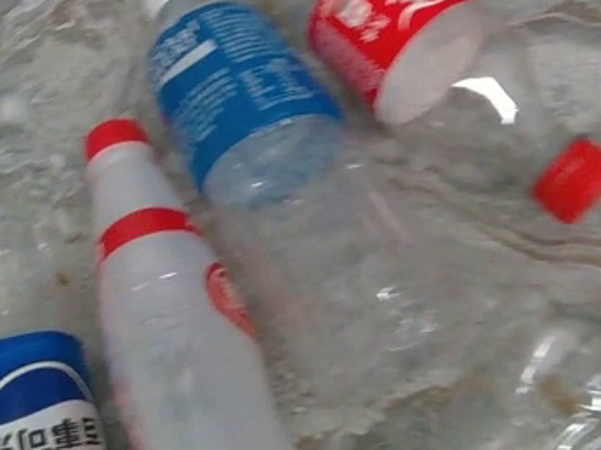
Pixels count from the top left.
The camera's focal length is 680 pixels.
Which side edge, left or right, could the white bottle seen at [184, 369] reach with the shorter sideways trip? Left.
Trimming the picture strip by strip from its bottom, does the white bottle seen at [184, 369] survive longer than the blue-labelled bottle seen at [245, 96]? No.
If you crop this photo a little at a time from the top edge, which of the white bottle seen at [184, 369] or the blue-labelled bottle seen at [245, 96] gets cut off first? The blue-labelled bottle.
